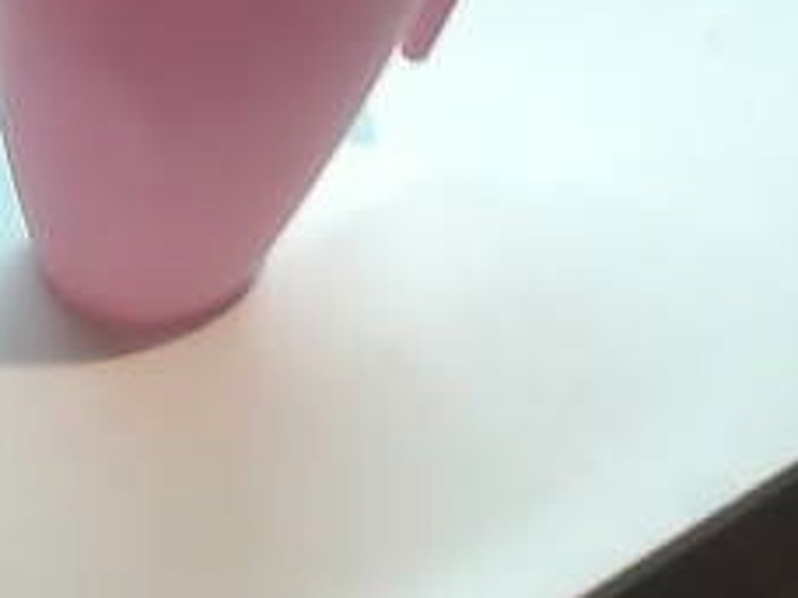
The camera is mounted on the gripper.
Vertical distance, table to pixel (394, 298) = 0.0 inches
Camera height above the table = 16.7 inches
